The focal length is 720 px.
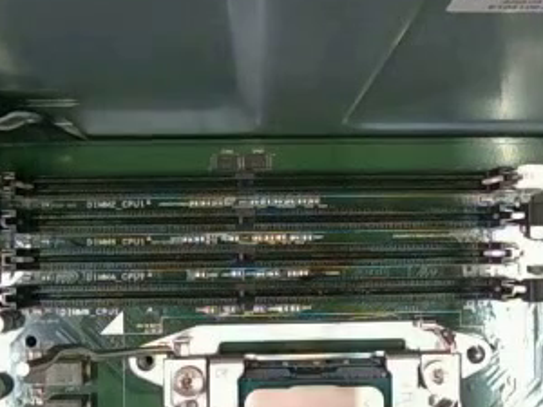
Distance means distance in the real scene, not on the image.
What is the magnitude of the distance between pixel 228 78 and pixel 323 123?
0.044 m

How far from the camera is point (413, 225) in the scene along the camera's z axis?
0.668 ft

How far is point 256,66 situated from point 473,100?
0.181 feet

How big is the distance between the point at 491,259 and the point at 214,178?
8.2cm

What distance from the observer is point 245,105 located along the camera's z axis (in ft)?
0.565

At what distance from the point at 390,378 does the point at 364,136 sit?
6.8cm

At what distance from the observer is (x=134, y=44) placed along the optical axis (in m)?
0.130

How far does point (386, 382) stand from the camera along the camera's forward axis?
0.196 m

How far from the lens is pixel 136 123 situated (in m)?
0.195

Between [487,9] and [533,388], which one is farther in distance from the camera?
[533,388]

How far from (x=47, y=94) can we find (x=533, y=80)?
0.354ft

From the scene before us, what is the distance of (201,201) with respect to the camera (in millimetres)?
204

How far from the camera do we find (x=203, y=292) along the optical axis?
0.202m

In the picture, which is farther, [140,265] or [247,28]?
[140,265]

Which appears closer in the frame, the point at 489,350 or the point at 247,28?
the point at 247,28

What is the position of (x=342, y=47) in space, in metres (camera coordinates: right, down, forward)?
(0.013, -0.027, 0.127)

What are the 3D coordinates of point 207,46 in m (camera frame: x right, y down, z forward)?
(-0.011, -0.028, 0.129)

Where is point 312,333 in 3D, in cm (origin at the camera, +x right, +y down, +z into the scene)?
(1.2, 3.7, 20.1)

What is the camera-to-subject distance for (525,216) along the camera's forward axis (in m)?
0.193

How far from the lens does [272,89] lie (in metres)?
0.156

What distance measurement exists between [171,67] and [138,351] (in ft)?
0.295
